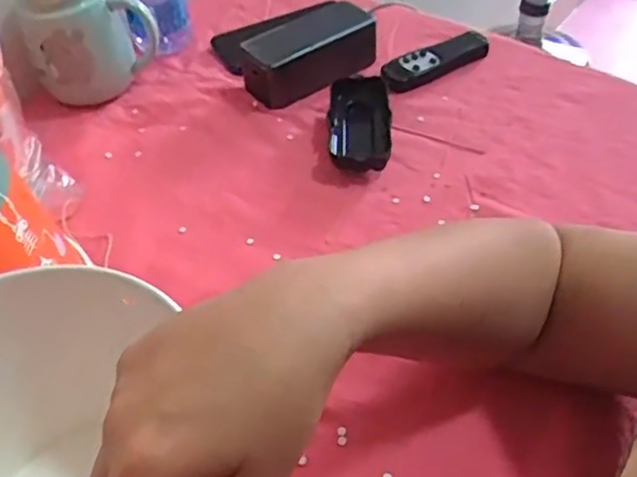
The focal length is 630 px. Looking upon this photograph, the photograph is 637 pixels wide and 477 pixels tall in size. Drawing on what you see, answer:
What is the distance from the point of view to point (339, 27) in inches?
24.01

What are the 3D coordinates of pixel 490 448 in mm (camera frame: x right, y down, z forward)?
(97, 118, 357)

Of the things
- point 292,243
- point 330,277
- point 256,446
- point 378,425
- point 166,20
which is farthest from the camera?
point 166,20

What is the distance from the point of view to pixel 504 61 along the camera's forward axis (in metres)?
0.634

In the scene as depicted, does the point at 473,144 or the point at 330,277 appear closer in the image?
the point at 330,277

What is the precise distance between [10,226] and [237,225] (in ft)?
0.598

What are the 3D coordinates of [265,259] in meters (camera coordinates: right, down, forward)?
(-0.039, 0.016, 0.473)

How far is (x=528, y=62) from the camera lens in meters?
0.639

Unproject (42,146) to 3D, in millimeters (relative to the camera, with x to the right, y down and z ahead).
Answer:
(-238, -79, 547)

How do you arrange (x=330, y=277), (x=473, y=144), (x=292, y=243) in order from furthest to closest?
1. (x=473, y=144)
2. (x=292, y=243)
3. (x=330, y=277)

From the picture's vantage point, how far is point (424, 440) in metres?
0.369

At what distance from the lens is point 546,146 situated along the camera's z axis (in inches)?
21.70

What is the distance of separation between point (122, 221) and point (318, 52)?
9.48 inches

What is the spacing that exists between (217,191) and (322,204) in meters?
0.089

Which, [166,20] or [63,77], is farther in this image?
[166,20]

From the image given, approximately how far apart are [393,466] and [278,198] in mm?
232

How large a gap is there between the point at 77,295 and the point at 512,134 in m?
0.403

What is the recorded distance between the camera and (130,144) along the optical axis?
22.56 inches

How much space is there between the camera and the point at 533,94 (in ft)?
1.974

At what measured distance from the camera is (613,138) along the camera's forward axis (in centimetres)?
55.7

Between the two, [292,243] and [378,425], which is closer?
[378,425]

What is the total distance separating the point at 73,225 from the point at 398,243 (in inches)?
12.10

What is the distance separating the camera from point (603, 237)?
36.3 cm
